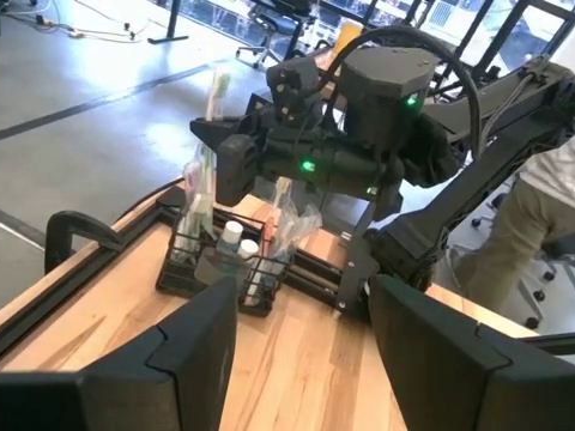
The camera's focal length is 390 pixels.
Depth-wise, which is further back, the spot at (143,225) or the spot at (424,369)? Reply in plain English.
the spot at (143,225)
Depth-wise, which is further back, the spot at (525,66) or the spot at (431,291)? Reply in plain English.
the spot at (431,291)
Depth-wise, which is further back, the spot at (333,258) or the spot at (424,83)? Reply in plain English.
the spot at (333,258)
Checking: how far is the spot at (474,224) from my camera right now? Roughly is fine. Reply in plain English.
Roughly 313 centimeters.
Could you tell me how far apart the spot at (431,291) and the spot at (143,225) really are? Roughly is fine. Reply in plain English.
I get 52 centimeters.
